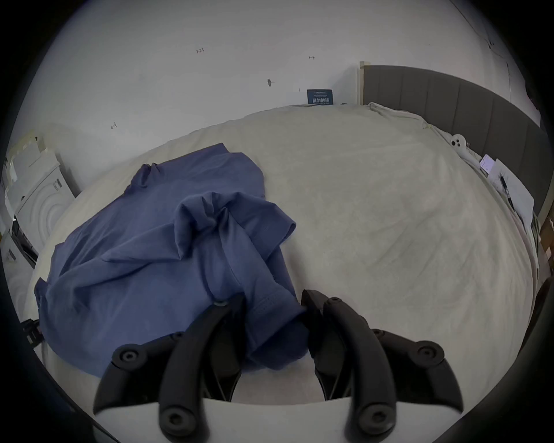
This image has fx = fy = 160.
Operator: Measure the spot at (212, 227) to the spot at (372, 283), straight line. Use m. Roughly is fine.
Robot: I get 0.19m.
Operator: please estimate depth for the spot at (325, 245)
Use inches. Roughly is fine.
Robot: Roughly 5in.
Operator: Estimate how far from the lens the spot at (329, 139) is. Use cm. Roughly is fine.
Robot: 31cm, roughly.
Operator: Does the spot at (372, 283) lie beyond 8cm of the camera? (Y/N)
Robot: Y.
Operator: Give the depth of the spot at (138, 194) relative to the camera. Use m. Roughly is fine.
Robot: Depth: 0.23m.
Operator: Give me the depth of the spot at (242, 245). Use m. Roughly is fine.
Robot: It's roughly 0.17m from the lens.
